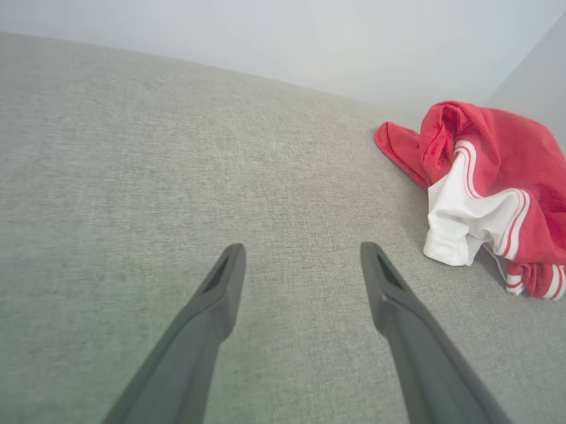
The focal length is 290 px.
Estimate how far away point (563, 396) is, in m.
0.206
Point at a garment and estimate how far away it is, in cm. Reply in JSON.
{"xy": [510, 204], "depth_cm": 21.6}
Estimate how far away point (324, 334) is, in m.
0.167
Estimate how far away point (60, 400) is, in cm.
11.1
